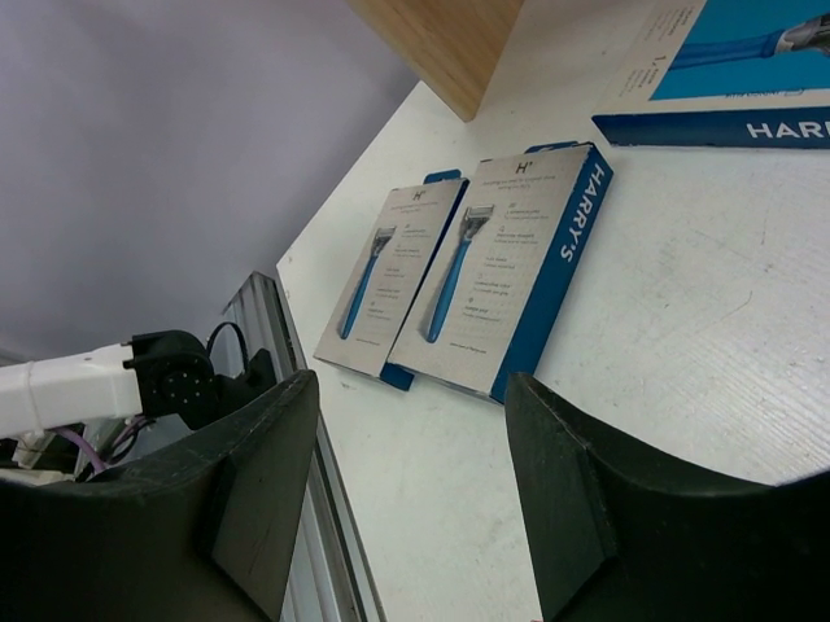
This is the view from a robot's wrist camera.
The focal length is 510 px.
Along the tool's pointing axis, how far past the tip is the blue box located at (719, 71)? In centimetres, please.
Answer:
22.3 centimetres
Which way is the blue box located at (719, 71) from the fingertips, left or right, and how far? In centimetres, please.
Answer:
right: 18.7 centimetres
